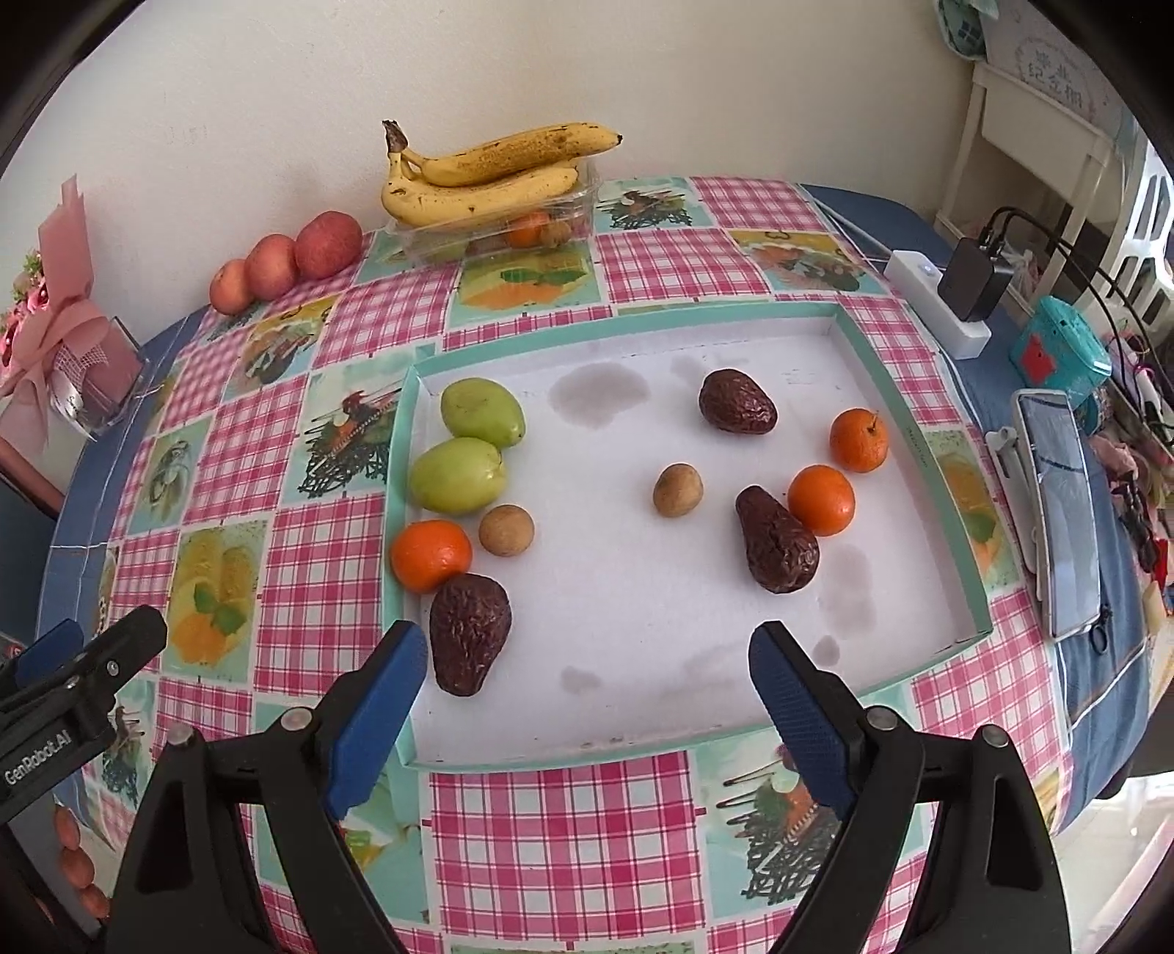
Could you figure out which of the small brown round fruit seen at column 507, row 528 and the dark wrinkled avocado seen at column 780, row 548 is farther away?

the small brown round fruit

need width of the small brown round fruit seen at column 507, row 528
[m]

0.027 m

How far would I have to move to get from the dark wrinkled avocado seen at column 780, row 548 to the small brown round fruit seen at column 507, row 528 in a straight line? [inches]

5.0 in

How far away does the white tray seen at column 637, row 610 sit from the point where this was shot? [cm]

21.0 cm

